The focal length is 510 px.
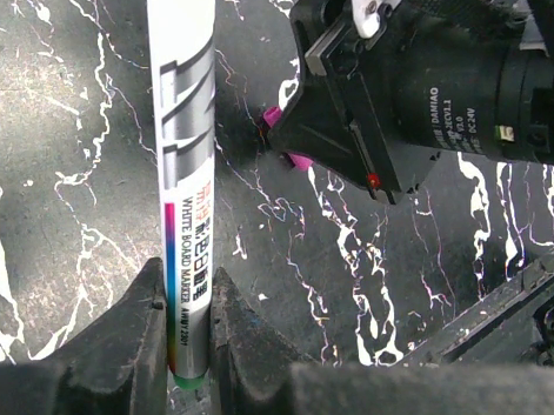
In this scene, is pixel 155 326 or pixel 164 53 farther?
pixel 155 326

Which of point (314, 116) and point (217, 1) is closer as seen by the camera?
point (314, 116)

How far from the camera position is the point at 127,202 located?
258 mm

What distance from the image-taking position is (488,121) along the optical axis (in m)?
0.184

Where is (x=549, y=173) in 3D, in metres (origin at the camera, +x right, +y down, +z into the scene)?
(0.238, -0.030, 0.490)

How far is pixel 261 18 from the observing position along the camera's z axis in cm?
30.4

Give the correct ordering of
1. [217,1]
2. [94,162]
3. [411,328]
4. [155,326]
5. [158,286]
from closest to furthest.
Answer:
[155,326] → [158,286] → [94,162] → [217,1] → [411,328]

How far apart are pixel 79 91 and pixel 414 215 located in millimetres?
253

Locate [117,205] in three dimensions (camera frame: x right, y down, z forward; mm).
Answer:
(-83, -1, 255)

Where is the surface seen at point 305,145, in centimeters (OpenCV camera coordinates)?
(1.4, -3.2, 27.1)

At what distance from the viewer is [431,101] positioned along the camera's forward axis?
194mm

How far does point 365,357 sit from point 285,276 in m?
0.094

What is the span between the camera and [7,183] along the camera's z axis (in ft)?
0.729

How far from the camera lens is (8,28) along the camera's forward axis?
22.0cm

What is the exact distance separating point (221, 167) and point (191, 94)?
0.705 feet

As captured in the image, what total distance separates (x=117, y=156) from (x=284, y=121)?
3.52 inches

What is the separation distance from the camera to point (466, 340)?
0.434 metres

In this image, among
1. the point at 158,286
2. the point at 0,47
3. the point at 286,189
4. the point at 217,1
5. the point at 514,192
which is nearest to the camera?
the point at 158,286

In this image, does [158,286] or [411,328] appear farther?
[411,328]

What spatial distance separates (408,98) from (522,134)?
4.0 centimetres

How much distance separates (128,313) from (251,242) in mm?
207

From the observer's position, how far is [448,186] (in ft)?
1.341

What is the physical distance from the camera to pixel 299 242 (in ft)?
1.071
